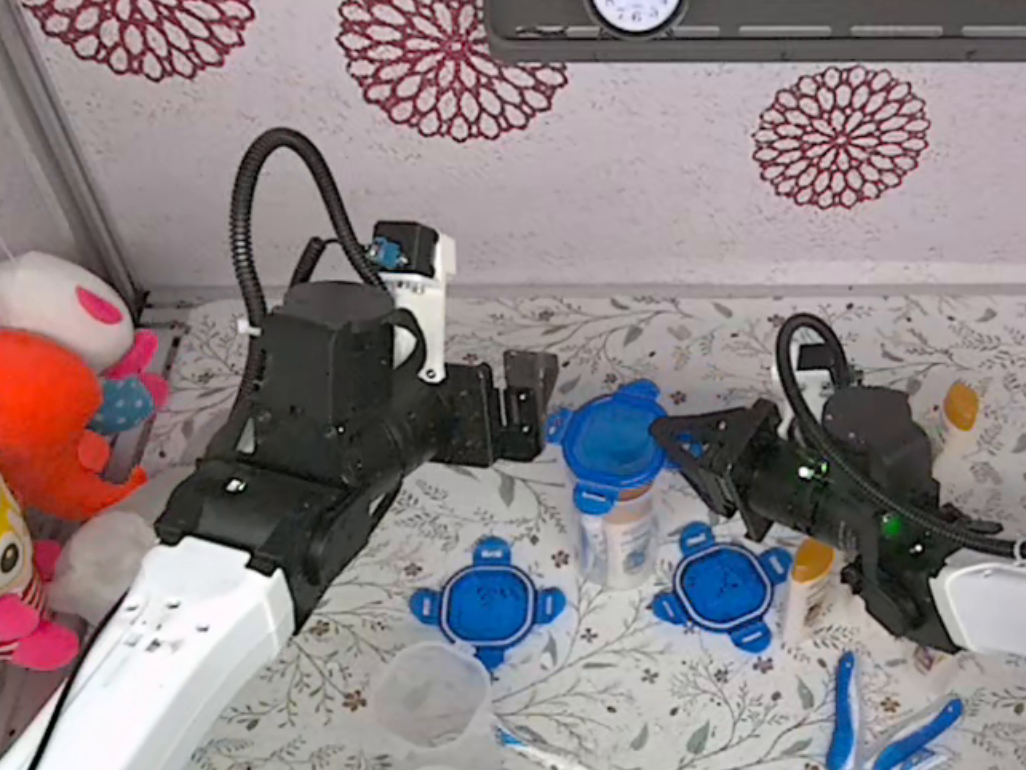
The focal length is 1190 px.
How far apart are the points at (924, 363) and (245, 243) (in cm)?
77.7
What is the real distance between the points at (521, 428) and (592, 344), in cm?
48.9
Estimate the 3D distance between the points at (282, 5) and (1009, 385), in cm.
76.1
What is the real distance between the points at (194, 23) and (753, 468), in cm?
64.0
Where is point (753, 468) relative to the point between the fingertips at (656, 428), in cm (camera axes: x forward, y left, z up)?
-7.9, -6.6, -2.6
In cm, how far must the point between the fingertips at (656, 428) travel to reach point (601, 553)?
13.2
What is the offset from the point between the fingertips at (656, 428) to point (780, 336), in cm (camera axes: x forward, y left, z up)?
-11.3, -8.1, 6.4
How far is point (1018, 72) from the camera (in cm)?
109.5
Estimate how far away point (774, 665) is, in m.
0.973
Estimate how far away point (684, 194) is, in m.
1.205
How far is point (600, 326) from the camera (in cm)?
122.3
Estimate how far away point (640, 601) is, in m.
1.008
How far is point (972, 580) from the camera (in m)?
0.683
